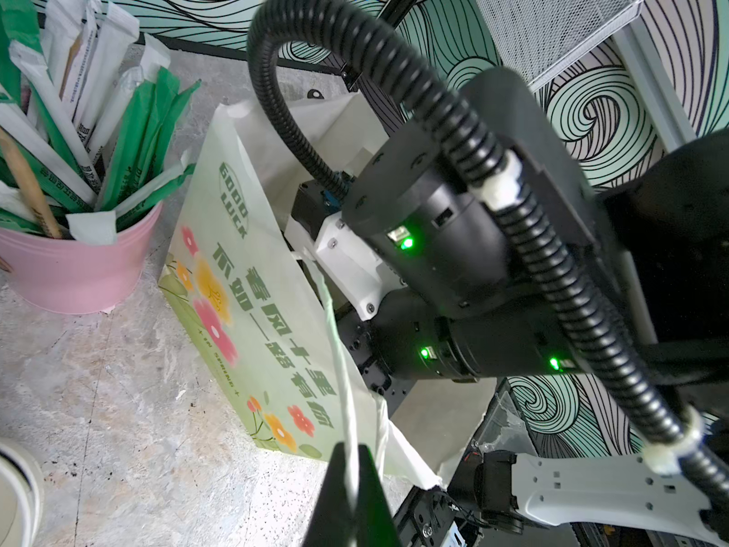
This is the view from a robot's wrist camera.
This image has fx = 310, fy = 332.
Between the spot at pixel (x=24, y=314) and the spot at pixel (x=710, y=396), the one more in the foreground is the spot at pixel (x=710, y=396).
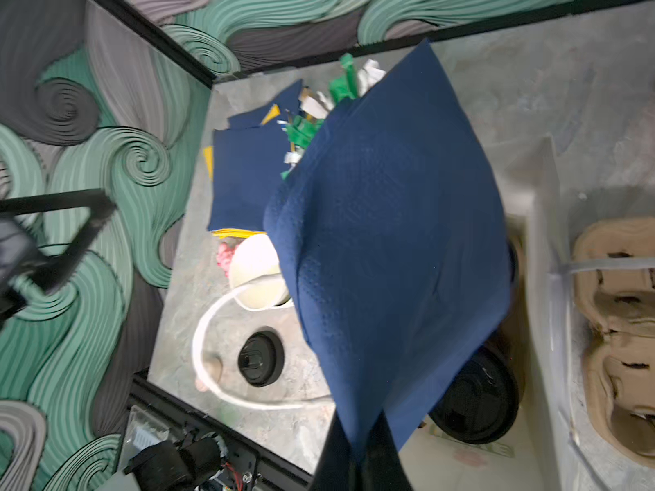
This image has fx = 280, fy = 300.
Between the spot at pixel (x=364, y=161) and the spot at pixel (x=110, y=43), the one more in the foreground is the spot at pixel (x=364, y=161).
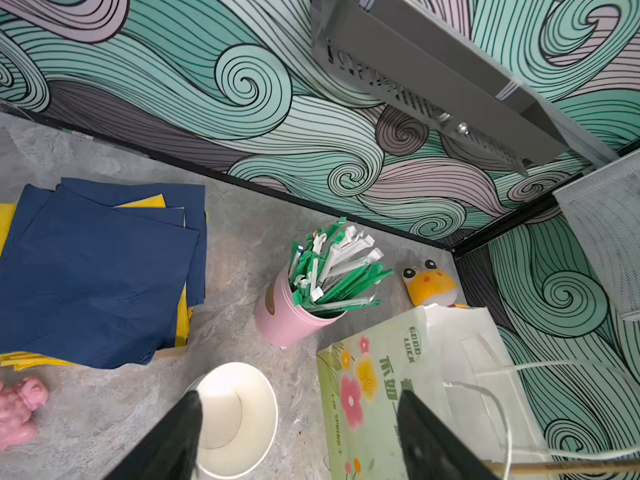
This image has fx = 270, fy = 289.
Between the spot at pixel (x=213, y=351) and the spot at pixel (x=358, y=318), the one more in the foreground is the spot at pixel (x=213, y=351).
